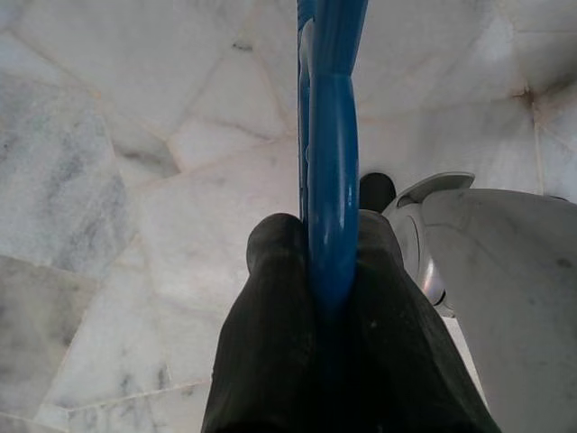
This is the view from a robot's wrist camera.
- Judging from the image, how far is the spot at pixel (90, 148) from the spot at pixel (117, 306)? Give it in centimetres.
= 29.3
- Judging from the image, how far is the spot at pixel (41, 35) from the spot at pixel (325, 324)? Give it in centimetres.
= 74.4
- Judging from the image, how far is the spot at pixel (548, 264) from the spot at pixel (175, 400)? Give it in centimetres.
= 72.5
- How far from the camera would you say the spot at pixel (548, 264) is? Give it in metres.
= 0.146
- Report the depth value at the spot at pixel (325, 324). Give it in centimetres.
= 6.6
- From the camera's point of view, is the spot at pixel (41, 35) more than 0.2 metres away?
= yes
